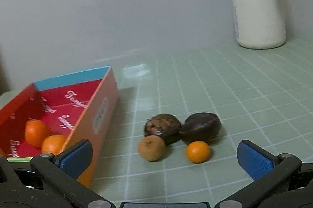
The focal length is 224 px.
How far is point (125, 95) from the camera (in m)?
0.384
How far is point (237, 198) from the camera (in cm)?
6.4
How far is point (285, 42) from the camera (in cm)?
49.5
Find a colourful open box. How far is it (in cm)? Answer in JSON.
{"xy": [103, 109], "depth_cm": 27.9}
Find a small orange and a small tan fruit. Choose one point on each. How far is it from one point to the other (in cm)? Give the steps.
Small orange: at (197, 152), depth ≈ 19.6 cm
Small tan fruit: at (152, 148), depth ≈ 20.8 cm
Gap across the image ≈ 4.2 cm
Depth gap = 20.8 - 19.6 = 1.2 cm
Total distance = sqrt(gap across the image^2 + depth gap^2) = sqrt(4.2^2 + 1.2^2) = 4.4 cm
